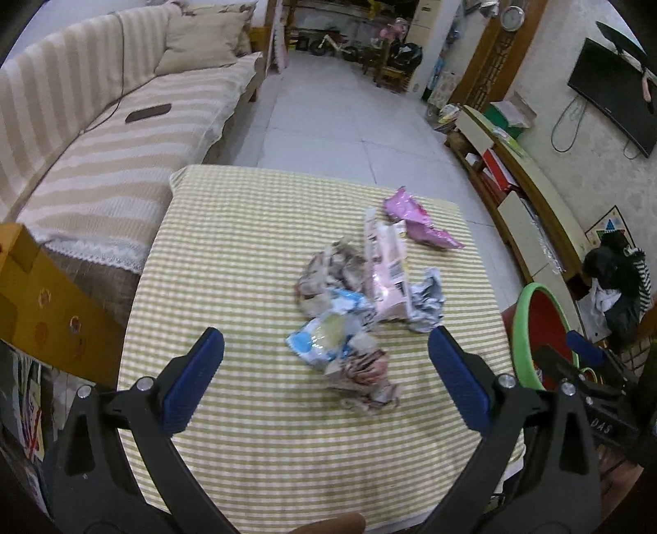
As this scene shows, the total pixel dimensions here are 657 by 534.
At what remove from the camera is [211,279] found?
27.7 centimetres

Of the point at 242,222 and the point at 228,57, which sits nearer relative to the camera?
the point at 242,222

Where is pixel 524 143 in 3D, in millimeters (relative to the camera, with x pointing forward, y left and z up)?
(1306, -1458, 845)

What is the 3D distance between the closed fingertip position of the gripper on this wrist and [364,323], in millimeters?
121

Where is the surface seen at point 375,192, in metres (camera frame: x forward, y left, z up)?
(0.437, -0.086, 0.118)

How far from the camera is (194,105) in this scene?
2.093ft

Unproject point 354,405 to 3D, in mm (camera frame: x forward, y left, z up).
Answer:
(231, -28, -154)

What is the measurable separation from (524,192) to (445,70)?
205.2 centimetres

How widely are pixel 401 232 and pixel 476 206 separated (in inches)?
53.63

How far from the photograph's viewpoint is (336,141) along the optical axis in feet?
4.55

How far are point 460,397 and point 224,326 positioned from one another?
9.45 inches

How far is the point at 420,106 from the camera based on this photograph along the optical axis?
233.9 centimetres

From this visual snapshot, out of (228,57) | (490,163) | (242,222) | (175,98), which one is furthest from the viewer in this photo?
(490,163)

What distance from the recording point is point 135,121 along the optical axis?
54.0cm

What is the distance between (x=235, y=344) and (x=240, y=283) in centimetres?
7.4

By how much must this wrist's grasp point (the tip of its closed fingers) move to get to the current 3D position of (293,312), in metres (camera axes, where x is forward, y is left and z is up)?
(0.149, 0.038, -0.026)

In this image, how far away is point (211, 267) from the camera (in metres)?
0.28

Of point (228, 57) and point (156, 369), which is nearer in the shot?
point (156, 369)

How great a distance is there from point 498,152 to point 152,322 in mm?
1749

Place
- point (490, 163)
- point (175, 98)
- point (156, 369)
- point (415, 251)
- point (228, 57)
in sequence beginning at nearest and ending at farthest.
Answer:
point (156, 369)
point (415, 251)
point (175, 98)
point (228, 57)
point (490, 163)

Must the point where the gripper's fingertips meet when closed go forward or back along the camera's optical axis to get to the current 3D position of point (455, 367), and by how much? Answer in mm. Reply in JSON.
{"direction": "back", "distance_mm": 52}

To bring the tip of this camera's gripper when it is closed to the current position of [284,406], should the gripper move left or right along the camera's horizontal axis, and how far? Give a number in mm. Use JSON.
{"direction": "left", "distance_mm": 42}

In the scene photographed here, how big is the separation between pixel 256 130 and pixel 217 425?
145.0 cm

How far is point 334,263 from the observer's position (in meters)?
0.25

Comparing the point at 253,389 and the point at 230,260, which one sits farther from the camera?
the point at 230,260

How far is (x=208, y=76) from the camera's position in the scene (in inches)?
32.86

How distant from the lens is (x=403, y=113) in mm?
2021
